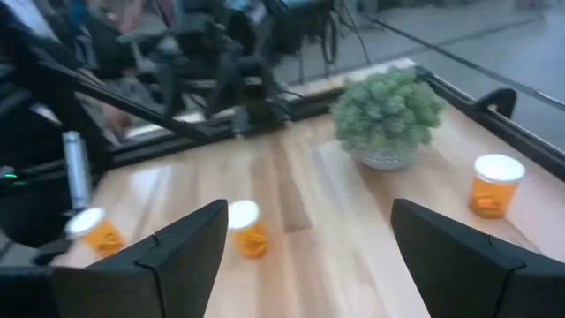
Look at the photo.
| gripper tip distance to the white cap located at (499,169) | 11.9in. |
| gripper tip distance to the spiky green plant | 11.5in. |
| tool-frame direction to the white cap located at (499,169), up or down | Down. |
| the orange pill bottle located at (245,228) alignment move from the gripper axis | 2.1in to the left; 5.2in down. |
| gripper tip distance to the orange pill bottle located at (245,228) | 9.2in. |
